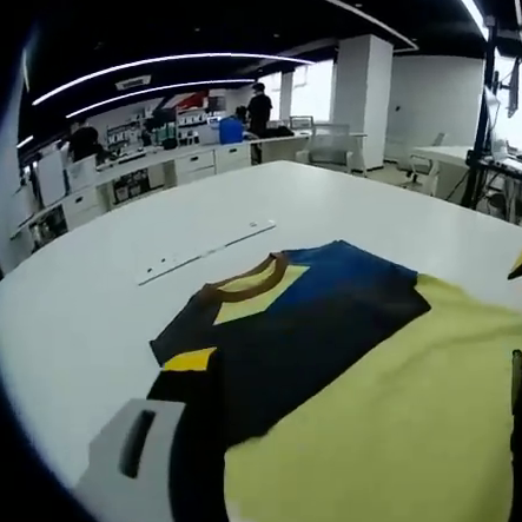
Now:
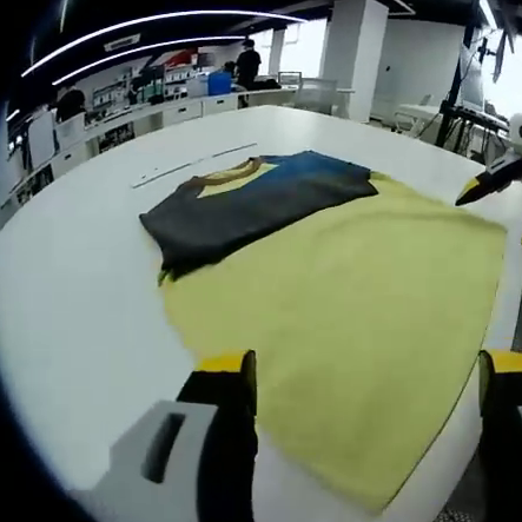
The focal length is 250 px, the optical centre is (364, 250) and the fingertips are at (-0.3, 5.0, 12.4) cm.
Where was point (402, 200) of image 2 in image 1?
[458, 315]
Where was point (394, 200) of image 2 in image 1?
[449, 317]
